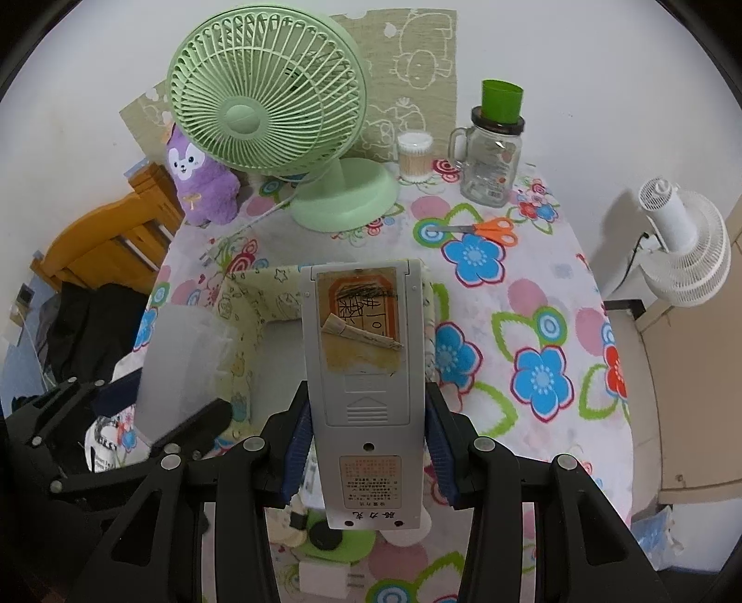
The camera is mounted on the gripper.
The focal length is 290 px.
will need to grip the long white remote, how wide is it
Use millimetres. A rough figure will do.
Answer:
42
